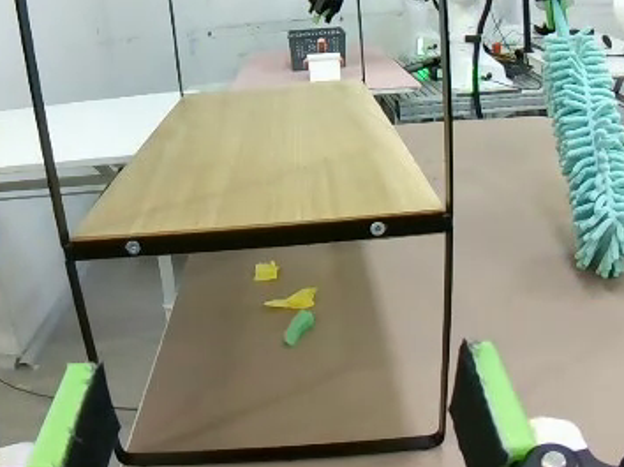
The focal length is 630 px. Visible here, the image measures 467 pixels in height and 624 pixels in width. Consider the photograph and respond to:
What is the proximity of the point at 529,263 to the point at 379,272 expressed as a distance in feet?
0.487

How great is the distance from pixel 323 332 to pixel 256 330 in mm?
58

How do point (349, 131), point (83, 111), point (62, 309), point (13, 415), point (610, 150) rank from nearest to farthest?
point (349, 131) < point (610, 150) < point (83, 111) < point (13, 415) < point (62, 309)

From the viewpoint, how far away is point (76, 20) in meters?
2.722

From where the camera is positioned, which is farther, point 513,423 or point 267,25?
point 267,25

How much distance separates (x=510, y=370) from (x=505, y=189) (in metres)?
0.385

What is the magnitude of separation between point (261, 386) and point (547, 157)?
0.621 meters

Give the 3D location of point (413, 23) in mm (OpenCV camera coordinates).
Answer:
(517, -1027, 3006)

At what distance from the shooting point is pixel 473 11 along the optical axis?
1.912 meters

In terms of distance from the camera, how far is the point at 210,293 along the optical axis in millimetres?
602

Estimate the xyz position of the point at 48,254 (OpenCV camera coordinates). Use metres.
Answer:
(-0.926, 0.082, 2.109)

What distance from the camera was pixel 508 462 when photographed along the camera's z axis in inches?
4.33

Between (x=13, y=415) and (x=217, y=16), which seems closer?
(x=13, y=415)

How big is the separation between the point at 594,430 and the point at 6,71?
85.19 inches

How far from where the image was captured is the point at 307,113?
0.536 metres

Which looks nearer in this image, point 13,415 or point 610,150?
point 610,150

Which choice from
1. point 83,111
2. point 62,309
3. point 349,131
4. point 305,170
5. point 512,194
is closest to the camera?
point 305,170

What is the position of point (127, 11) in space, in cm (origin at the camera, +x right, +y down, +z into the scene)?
(-99.0, -121.1, 321.3)

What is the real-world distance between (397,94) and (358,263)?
1.426 m

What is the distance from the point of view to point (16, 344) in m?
1.866

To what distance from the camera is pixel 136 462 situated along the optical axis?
0.385 m

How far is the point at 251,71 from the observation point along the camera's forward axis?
90.56 inches

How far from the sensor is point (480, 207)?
73.8 cm
